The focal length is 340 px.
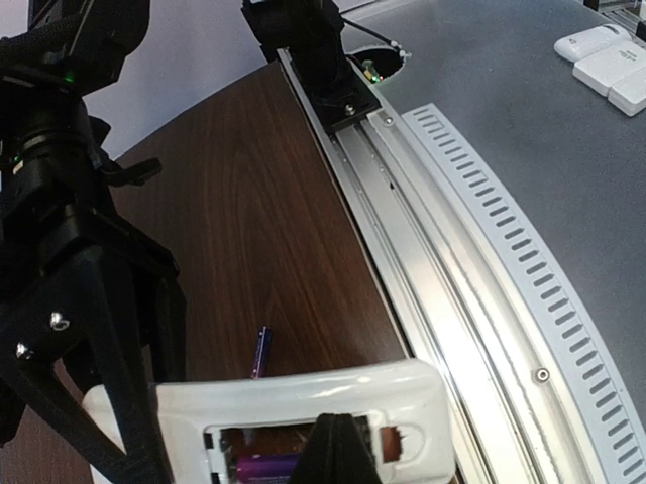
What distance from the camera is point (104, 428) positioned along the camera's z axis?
8.5 cm

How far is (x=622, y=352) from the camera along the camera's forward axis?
0.171 metres

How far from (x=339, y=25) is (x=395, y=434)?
0.371 metres

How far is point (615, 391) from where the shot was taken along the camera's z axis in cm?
16.2

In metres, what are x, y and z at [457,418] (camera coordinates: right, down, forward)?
(0.083, 0.110, 0.196)

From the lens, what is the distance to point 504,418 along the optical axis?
185 millimetres

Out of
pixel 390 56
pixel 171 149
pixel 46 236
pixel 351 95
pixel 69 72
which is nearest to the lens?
pixel 46 236

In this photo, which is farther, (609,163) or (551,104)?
(551,104)

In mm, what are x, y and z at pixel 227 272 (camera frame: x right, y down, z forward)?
(-100, 20, 315)

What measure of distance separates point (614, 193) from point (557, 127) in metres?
0.088

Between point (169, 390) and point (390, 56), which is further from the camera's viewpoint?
point (390, 56)

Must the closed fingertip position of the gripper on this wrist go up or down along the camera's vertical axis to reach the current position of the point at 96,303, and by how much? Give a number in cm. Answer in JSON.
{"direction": "up", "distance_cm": 3.8}

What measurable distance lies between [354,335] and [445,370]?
7.2 cm

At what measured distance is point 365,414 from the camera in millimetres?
91

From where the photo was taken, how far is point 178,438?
87 mm

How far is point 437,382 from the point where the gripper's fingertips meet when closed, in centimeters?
3.4

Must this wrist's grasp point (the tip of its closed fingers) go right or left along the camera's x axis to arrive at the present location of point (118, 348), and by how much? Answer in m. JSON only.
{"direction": "left", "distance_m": 0.062}

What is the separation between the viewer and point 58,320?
0.079 meters

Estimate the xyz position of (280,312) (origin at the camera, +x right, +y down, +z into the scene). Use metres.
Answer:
(-0.043, 0.050, 0.277)

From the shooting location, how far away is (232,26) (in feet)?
1.500

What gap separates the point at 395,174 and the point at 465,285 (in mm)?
124

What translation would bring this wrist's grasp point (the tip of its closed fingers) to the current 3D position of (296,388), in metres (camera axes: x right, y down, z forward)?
(-0.012, -0.013, 0.001)

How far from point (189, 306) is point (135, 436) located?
0.812ft

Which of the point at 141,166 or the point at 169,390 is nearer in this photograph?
the point at 169,390

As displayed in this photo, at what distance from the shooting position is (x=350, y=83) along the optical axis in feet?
1.221

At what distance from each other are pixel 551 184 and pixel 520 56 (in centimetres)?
20.4

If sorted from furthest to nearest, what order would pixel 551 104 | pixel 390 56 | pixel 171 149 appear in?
pixel 171 149
pixel 390 56
pixel 551 104
